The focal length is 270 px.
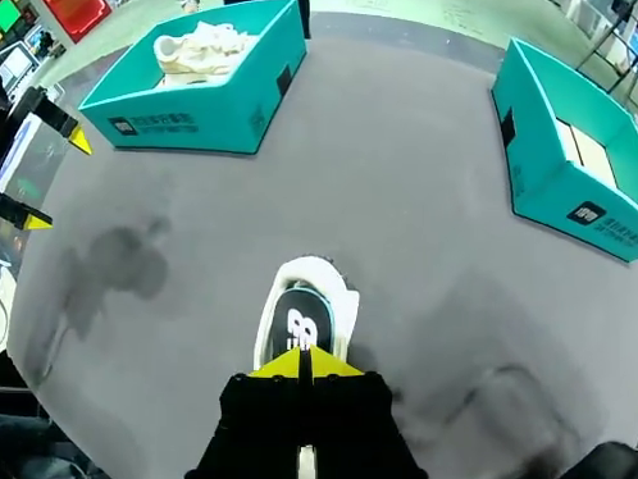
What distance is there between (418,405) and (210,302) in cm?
28.7

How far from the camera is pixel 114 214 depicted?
0.392m

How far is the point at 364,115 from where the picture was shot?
0.403 m

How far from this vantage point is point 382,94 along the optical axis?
418 mm

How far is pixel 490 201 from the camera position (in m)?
0.335

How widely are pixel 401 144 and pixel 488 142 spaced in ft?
0.529

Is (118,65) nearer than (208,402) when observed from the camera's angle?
No

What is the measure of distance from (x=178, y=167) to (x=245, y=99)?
0.179 m

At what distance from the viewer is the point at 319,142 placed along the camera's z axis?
39.1 cm

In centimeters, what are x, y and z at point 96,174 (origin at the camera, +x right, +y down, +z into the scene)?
(-48.5, -15.0, 43.8)

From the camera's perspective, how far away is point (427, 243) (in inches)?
12.78

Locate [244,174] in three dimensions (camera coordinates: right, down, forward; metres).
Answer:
(-0.110, -0.097, 0.384)

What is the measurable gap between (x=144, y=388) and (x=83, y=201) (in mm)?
415

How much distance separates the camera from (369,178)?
362mm

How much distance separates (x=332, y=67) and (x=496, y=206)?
38.8cm

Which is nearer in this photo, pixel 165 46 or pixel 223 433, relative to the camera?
pixel 223 433

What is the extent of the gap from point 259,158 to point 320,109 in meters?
0.134

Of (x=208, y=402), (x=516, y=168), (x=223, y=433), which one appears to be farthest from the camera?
(x=516, y=168)

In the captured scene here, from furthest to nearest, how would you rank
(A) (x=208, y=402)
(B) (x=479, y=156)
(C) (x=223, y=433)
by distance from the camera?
(B) (x=479, y=156) > (A) (x=208, y=402) > (C) (x=223, y=433)

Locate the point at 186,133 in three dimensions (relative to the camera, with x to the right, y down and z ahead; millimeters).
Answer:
(-207, -170, 371)

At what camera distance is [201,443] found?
25.6cm

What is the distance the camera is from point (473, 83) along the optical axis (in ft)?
1.378
